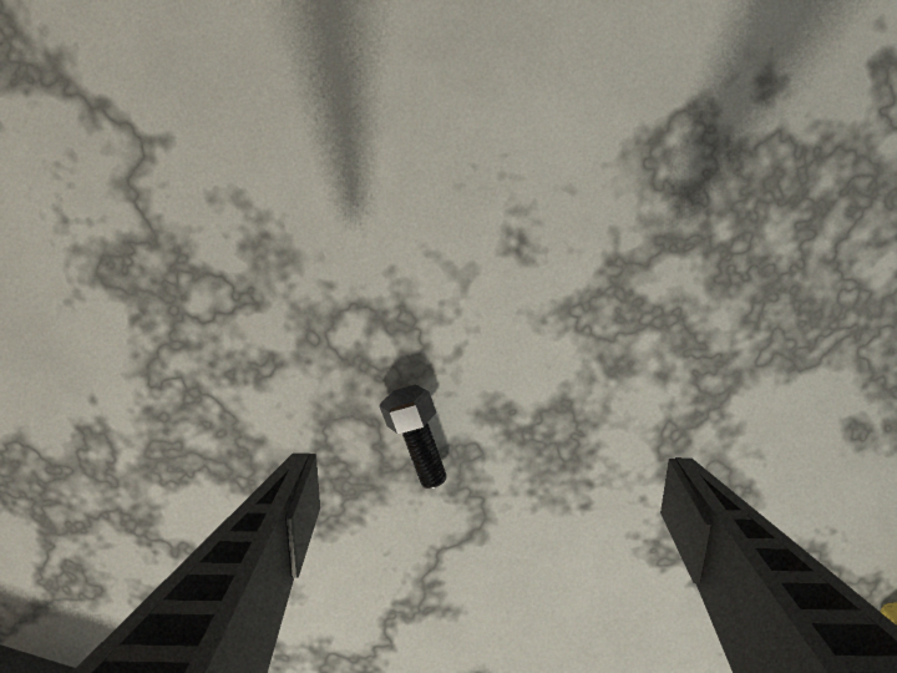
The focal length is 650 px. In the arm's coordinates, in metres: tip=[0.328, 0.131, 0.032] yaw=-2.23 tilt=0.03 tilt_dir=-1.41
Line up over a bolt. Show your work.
Bolt: at (411, 421)
Going straight down, the gripper lands at: (477, 372)
Offset right in the image ≈ -0.022 m
Offset up in the image ≈ -0.011 m
Image right, in the arm's axes = (cos(yaw), sin(yaw)) = (cos(-2.23), sin(-2.23)) = (-0.612, -0.790)
Image up, in the arm's axes = (-sin(yaw), cos(yaw)) = (0.790, -0.612)
Move = offset right × image right + offset up × image up = -0.022 × (-0.612, -0.790) + (-0.011) × (0.790, -0.612) = (0.005, 0.024) m
New position = tip + move = (0.328, 0.131) + (0.005, 0.024) = (0.333, 0.155) m
Distance to move = √(0.005² + 0.024²) = 0.025 m
Lined up already (within 0.02 m)? 0.025 ≥ 0.02, so no
